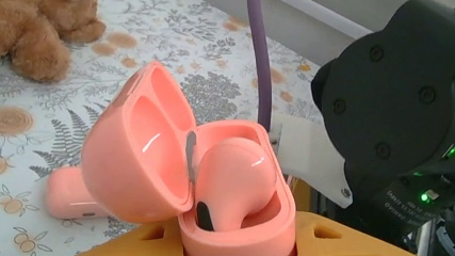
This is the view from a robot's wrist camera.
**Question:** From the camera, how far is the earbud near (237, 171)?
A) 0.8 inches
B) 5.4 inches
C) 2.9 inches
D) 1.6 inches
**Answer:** C) 2.9 inches

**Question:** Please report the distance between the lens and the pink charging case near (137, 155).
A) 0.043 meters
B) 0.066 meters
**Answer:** B) 0.066 meters

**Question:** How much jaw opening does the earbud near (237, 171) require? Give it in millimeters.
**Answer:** 14 millimeters

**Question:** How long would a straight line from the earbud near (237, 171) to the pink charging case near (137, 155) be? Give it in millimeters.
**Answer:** 18 millimeters

